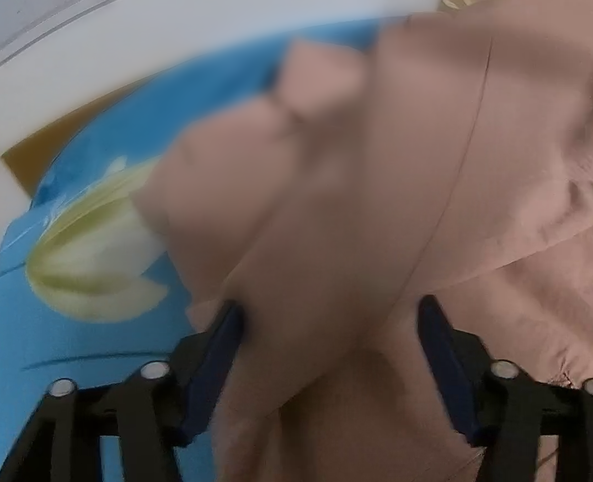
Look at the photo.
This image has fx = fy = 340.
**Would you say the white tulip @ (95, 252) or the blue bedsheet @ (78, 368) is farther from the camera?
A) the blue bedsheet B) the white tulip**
B

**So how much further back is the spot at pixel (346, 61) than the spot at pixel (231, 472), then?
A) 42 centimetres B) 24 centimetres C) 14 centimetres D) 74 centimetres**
C

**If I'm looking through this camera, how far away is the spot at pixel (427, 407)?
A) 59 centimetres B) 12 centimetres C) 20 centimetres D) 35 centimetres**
B

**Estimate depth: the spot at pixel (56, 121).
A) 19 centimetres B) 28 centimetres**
B

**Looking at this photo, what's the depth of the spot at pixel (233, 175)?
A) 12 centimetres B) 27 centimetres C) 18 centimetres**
C

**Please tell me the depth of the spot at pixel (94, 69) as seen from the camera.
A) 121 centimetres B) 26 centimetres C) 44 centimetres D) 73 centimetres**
B

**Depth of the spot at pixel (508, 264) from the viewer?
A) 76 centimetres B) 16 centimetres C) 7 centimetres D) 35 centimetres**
B

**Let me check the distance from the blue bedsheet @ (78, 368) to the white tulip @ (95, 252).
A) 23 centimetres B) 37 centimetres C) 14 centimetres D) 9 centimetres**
D

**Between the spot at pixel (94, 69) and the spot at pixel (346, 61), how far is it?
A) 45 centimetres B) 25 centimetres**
B

